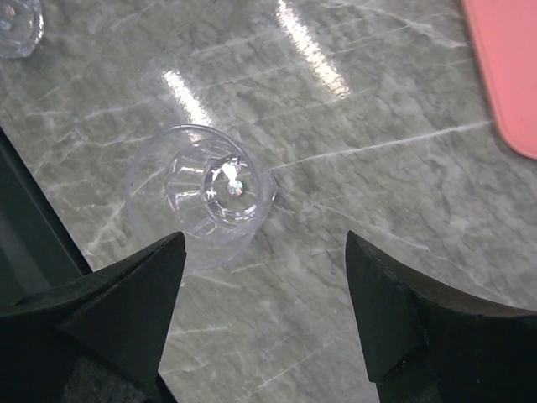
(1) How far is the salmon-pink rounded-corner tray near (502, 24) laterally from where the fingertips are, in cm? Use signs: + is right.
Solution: 15.8
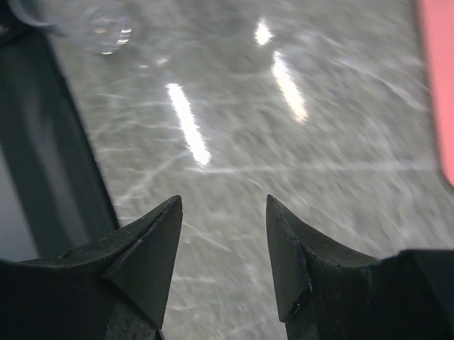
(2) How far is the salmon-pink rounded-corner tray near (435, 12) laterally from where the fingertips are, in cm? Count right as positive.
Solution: 20.5
